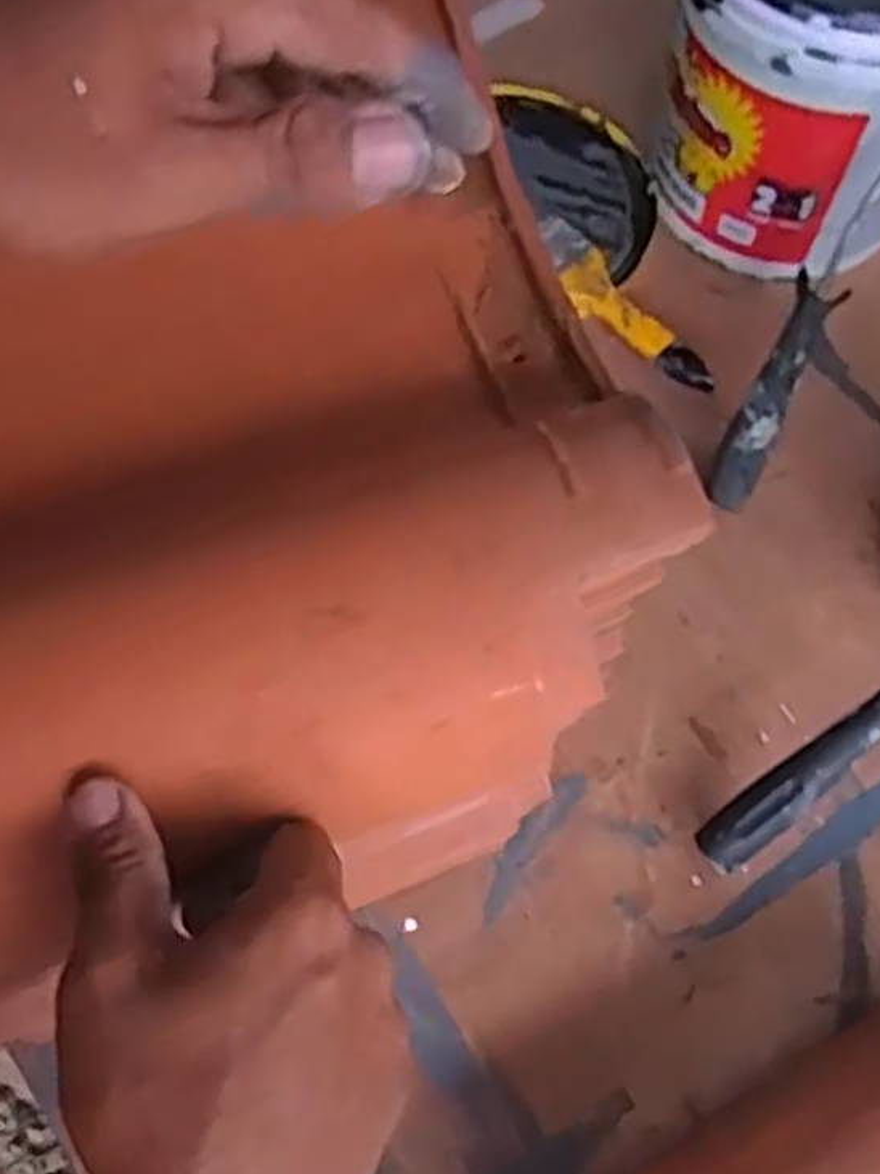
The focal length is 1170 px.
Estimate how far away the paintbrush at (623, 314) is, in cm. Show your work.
Opposite edges: (539, 217), (699, 393)
Physical span parallel to the image plane ≈ 14.6 cm
Apparent span = sqrt((699 - 539)^2 + (393 - 217)^2) = 238 px
Distance = focal length * physical span / apparent span = 1170 * 14.6 / 238 = 71.8 cm
